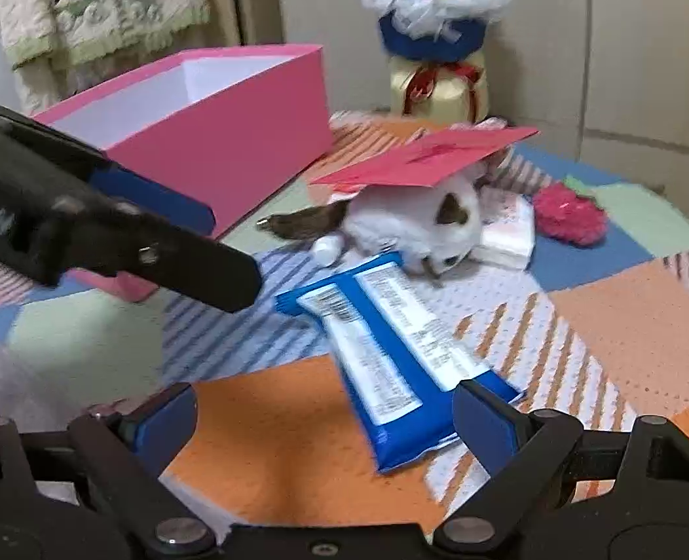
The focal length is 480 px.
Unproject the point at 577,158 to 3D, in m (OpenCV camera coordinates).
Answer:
(0.531, -0.274, 0.993)

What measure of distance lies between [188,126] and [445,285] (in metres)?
0.204

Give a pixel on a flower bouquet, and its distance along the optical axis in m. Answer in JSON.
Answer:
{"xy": [429, 27], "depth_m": 0.706}

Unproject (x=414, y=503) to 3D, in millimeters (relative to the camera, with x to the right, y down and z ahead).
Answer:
(31, 96, 193)

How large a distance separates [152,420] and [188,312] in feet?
0.718

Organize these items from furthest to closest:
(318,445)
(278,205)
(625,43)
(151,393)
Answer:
(625,43)
(278,205)
(151,393)
(318,445)

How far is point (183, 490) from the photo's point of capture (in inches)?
7.94

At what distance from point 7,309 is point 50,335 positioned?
0.068 m

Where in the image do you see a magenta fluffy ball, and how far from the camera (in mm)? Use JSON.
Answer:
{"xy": [570, 213], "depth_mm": 330}

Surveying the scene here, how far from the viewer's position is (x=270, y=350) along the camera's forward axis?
0.903ft

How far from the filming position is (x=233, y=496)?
20.0cm

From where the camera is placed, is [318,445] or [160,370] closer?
[318,445]

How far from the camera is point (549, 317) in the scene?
28.1 centimetres

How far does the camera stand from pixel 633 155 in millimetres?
932

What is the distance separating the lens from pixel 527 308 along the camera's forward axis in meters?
0.289

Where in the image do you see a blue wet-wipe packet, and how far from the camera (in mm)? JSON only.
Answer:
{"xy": [396, 348], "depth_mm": 239}

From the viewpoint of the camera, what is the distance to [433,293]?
308mm

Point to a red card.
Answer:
(422, 161)

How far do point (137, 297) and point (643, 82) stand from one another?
3.376 ft

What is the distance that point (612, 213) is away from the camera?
0.385 metres

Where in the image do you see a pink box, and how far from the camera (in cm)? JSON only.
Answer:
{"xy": [219, 125], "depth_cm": 33.9}

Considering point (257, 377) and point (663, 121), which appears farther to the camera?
point (663, 121)
